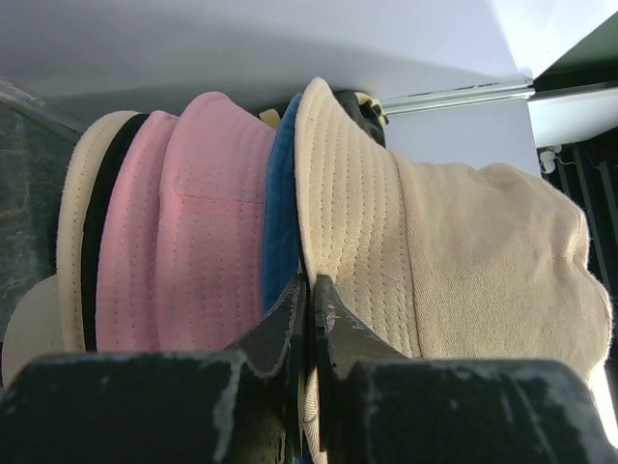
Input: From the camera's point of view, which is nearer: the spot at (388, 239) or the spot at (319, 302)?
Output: the spot at (319, 302)
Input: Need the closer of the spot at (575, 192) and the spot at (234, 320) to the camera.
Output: the spot at (234, 320)
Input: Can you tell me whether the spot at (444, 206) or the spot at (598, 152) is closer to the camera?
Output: the spot at (444, 206)
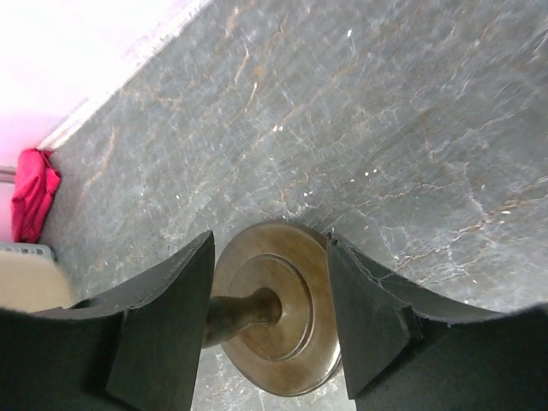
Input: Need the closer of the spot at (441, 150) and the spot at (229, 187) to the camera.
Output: the spot at (441, 150)
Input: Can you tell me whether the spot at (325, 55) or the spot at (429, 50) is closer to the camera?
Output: the spot at (429, 50)
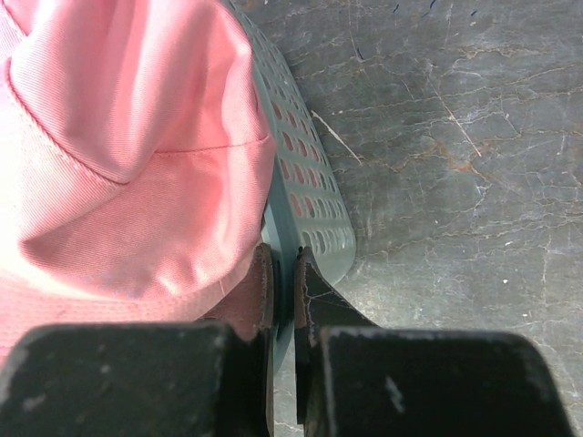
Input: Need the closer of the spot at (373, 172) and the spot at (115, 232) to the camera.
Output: the spot at (115, 232)
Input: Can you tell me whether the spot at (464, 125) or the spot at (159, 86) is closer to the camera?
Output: the spot at (159, 86)
